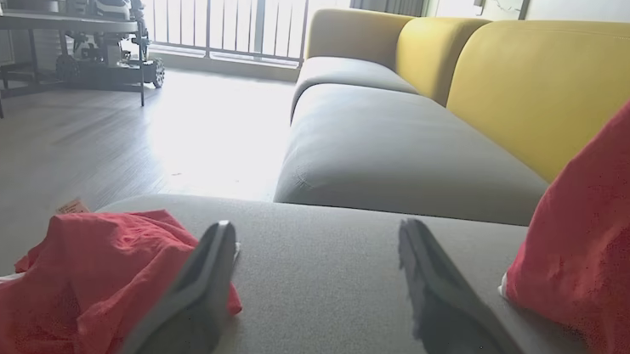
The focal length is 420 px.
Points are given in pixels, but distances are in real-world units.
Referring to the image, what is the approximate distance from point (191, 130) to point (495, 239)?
172.9 centimetres

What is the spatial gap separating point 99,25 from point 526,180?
200.5 cm

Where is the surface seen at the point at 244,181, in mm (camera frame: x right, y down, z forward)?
(-259, 14, 1512)

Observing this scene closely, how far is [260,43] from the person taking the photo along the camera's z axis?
11.489 ft

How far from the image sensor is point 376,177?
75.6cm

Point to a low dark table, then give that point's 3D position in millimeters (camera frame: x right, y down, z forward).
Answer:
(50,17), at (-1273, -770, 1932)

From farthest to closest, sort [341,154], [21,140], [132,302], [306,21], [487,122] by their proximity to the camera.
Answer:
[306,21] → [21,140] → [487,122] → [341,154] → [132,302]

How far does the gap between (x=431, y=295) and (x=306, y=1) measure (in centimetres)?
362.4

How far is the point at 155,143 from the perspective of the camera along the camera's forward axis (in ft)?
5.872

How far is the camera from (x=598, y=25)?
2.942 ft

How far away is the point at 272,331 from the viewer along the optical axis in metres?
0.327

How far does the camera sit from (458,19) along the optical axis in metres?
1.721

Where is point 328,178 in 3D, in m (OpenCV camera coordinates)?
(0.023, 0.002, 0.749)

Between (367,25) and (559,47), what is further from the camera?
(367,25)

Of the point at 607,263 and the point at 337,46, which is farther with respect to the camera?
the point at 337,46

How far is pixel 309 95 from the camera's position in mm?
1441

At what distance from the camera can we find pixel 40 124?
6.035 ft

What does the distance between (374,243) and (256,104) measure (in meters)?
2.210
